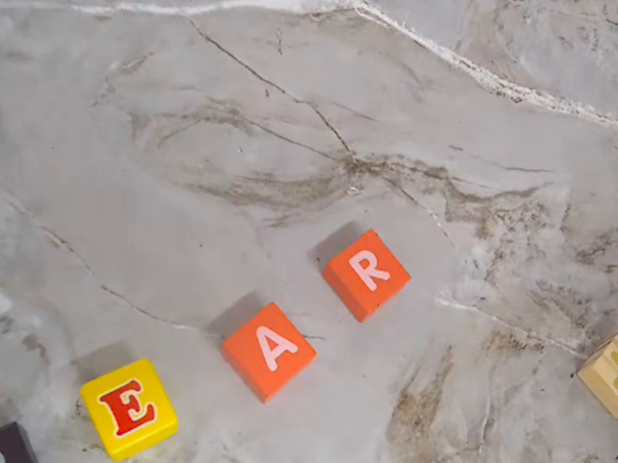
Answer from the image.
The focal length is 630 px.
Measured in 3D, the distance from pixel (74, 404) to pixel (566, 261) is 255 mm.
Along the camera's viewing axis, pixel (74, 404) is 260 mm out.
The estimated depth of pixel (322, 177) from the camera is 329 mm.
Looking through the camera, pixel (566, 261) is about 338 mm away.
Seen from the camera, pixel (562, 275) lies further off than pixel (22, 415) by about 79 mm.
